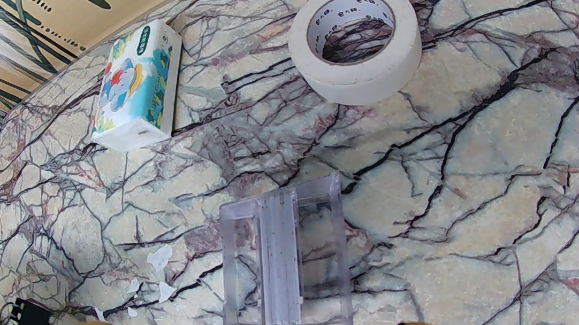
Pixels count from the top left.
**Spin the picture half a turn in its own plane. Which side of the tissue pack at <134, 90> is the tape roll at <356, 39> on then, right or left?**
left

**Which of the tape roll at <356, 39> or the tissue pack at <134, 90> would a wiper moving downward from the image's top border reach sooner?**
the tape roll

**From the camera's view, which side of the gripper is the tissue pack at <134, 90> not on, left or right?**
right

